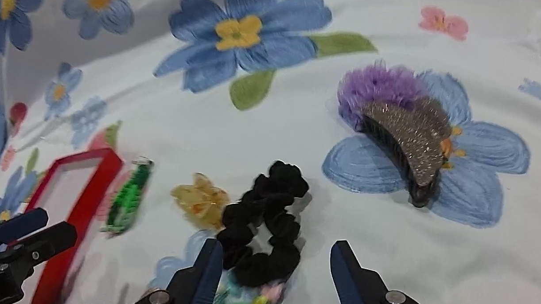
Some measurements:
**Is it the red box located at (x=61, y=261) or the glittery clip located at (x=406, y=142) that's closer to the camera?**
glittery clip

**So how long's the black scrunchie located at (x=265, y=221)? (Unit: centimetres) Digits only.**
7.8

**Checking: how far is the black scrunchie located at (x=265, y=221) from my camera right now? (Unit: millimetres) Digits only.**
176

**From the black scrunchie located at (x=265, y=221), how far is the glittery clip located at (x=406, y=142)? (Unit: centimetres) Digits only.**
11.1

